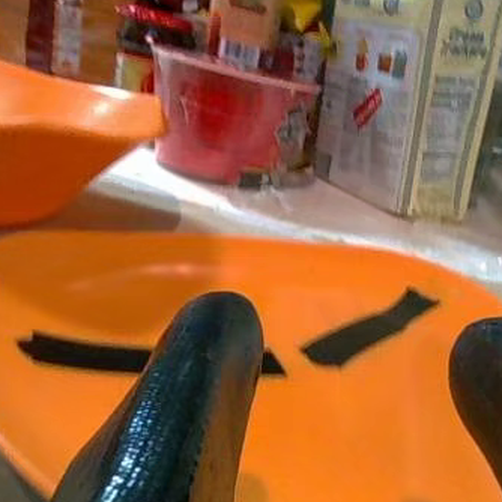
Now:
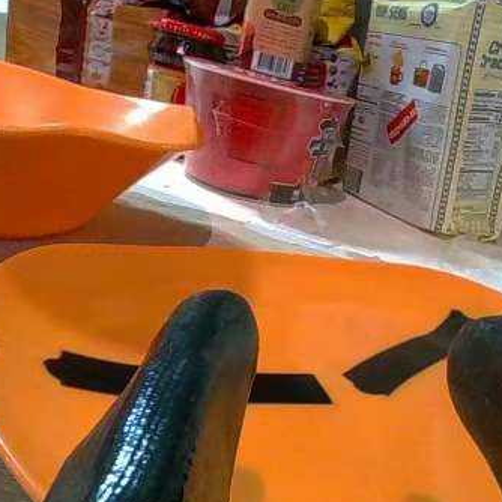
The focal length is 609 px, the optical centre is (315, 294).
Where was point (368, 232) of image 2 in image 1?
[336, 215]
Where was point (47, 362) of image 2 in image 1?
[20, 342]
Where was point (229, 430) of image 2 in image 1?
on the gripper
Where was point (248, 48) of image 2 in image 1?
[215, 36]
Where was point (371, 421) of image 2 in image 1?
[323, 391]
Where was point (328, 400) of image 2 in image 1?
[282, 372]
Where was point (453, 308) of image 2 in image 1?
[408, 287]
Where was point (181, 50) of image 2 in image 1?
[149, 38]
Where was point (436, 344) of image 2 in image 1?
[390, 321]
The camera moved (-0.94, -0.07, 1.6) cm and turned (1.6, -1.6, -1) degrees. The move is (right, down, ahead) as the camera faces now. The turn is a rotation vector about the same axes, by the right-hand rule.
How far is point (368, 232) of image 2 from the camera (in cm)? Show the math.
Match in image 1: (336, 215)
Lens distortion: small
With the camera's turn undone = (336, 215) rotated by (-1.6, 1.6, 1) degrees = (354, 233)
Disparity in x = 354 - 368 = -14 px
Pixels from centre = 354 - 315 = 39 px
Depth = (focal length * move right - pixels from centre * move ahead) / disparity = (609 * (-0.94) - 39 * 1.6) / (-14) = (-572.46 - 62.4) / (-14) = -634.86 / (-14) = 45.3 cm
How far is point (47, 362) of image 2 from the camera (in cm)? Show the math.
Match in image 1: (20, 342)
Lens distortion: small
With the camera's turn undone = (20, 342) rotated by (-1.6, 1.6, 1) degrees = (39, 353)
Disparity in y = 353 - 362 = -9 px, too small to triangulate
Depth by eye ~ 15.9 cm
